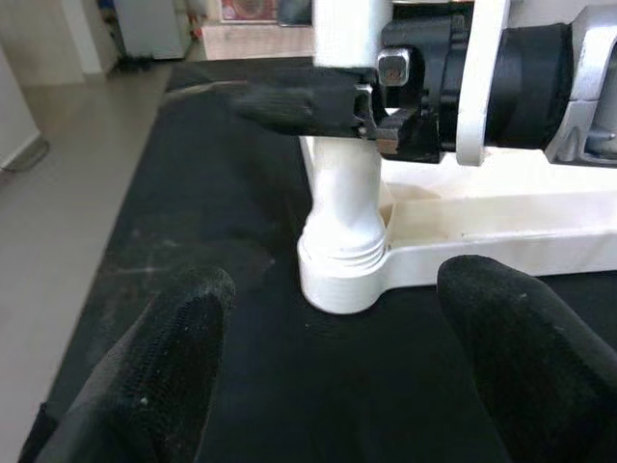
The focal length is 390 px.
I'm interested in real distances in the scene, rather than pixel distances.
- straight-line distance pixel x=364, y=324 to pixel x=424, y=439: 7 centimeters
- straight-line distance pixel x=147, y=264 to pixel x=215, y=41: 101 centimeters
- straight-line distance pixel x=534, y=110 to pixel x=478, y=333: 10 centimeters
- pixel x=364, y=324/pixel x=147, y=264 farther from lens: pixel x=147, y=264
- more distant of pixel x=478, y=333 / pixel x=424, y=439: pixel x=424, y=439
- more distant of pixel x=215, y=41 / pixel x=534, y=110: pixel x=215, y=41
